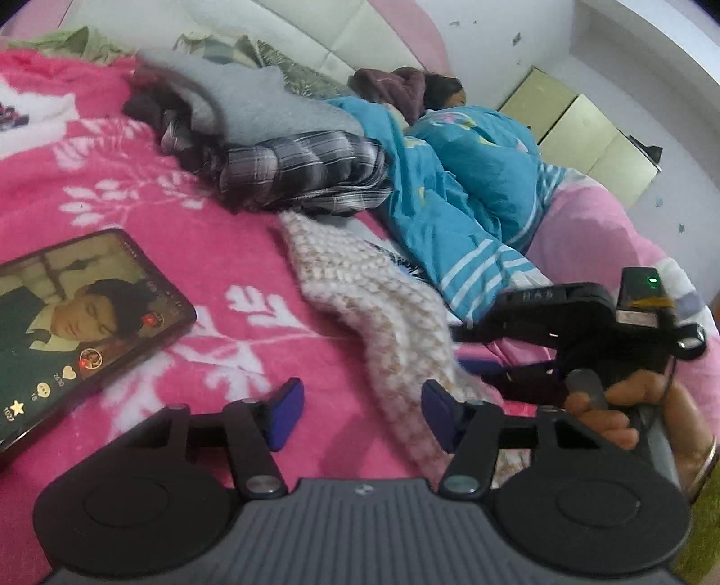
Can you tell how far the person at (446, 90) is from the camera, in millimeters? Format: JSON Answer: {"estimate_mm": 935}
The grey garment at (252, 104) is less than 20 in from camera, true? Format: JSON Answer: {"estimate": true}
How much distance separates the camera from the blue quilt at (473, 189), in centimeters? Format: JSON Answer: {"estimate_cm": 63.6}
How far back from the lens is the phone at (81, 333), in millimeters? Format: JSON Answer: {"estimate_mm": 95}
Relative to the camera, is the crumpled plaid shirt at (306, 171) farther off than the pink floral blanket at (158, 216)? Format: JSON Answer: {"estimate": true}
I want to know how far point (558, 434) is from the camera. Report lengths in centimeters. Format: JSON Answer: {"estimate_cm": 8.0}
